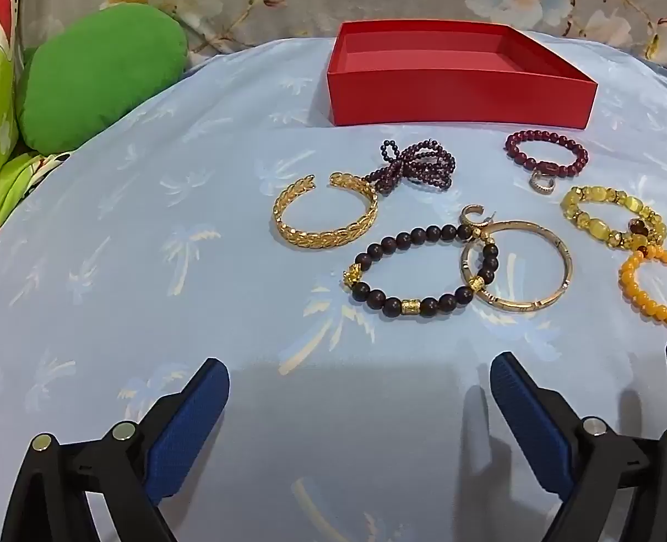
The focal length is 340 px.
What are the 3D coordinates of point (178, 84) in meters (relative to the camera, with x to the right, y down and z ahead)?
(-0.250, -0.289, 0.436)

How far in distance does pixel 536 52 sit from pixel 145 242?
0.444 meters

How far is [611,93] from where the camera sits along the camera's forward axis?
290 millimetres

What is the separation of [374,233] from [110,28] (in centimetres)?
59.8

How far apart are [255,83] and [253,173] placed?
0.209 metres

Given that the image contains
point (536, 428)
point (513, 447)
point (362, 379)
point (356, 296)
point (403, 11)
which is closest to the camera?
point (536, 428)

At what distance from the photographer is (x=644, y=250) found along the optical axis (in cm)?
13.2

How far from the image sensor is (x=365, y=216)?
6.99 inches

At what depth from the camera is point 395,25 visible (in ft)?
1.182

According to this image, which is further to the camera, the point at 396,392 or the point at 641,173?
the point at 641,173

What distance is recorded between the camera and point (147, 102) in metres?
0.414

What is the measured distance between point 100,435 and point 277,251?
13.4 cm

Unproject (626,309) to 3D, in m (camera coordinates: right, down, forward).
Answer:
(0.144, 0.021, 0.120)

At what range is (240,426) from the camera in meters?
0.121

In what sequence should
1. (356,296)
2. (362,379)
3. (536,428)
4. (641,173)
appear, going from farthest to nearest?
(641,173) > (356,296) > (362,379) > (536,428)

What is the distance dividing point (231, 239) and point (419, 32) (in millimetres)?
390

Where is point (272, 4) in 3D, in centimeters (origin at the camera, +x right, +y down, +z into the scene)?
(-11.9, -47.5, 46.2)

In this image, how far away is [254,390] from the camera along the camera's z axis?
0.428 ft

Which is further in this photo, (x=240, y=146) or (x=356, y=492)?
(x=240, y=146)

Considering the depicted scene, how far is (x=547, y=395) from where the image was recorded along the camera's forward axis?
0.078 meters

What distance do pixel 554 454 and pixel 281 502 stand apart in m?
0.091

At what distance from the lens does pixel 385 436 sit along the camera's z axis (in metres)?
0.112

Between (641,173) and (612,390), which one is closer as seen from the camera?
(612,390)
